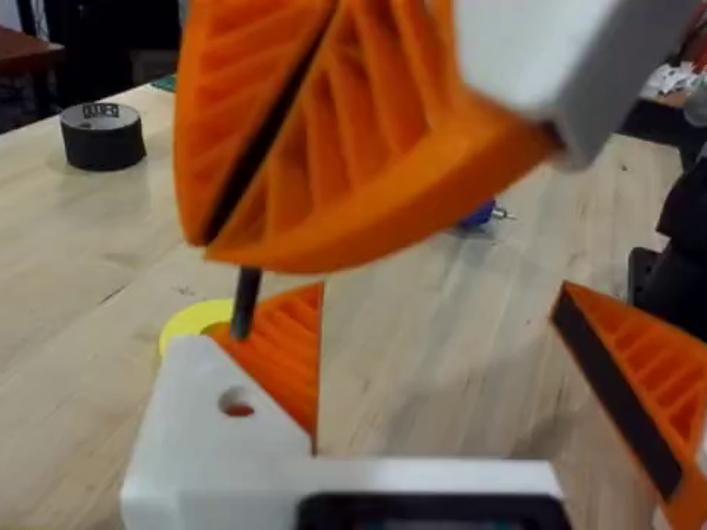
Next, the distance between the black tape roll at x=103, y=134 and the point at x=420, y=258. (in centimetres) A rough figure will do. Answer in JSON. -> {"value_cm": 35}
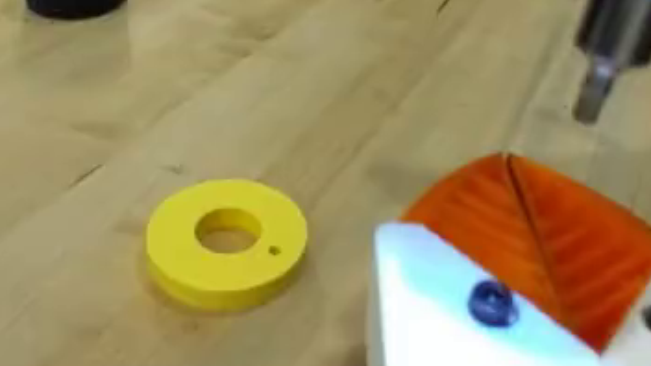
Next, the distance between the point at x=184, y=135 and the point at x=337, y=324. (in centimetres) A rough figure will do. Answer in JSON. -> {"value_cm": 19}
